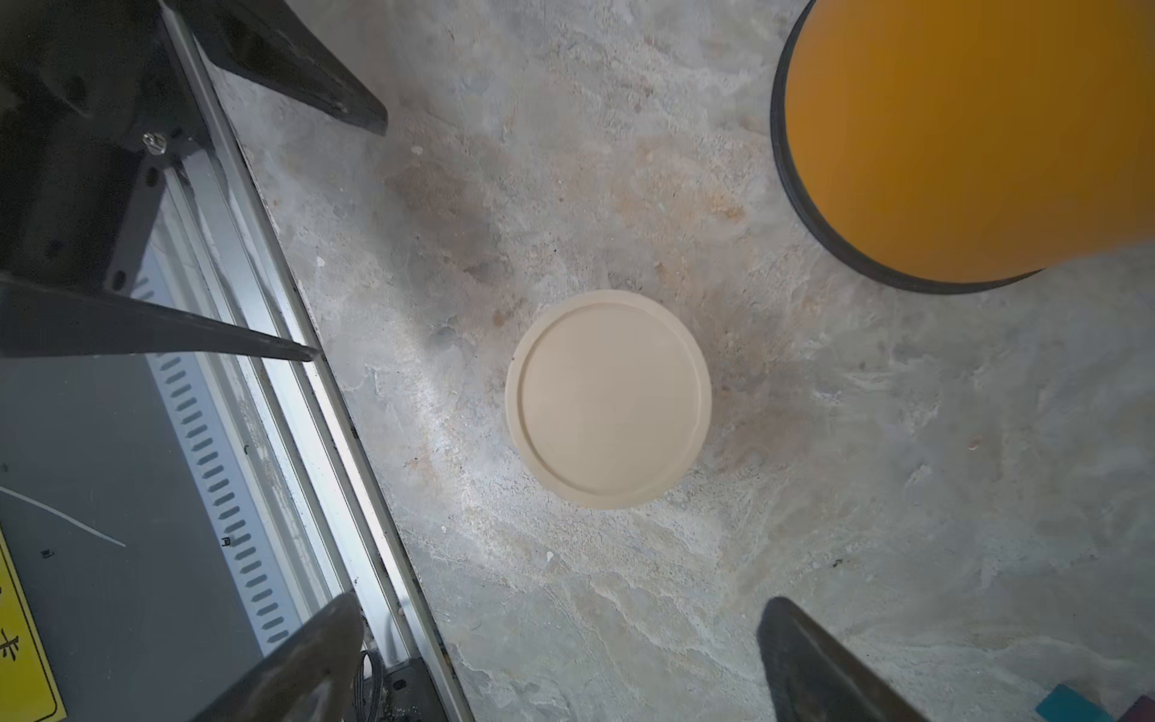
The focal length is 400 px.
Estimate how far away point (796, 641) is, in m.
0.080
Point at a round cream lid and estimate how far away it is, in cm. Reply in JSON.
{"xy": [607, 397], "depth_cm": 16.1}
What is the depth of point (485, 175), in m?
0.316
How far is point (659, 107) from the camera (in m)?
0.307
